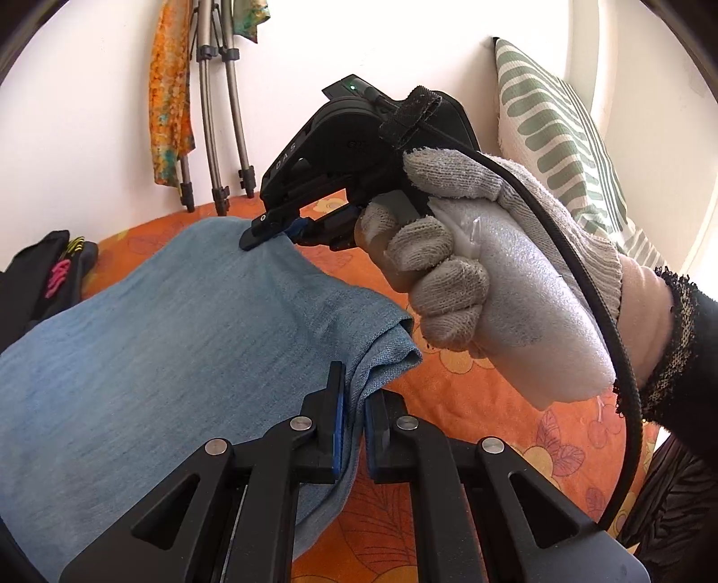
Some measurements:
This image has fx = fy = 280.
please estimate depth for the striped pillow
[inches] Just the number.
13.7
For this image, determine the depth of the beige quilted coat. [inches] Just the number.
not in the image
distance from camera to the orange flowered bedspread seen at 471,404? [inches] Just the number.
7.8
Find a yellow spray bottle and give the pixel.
can't see any yellow spray bottle
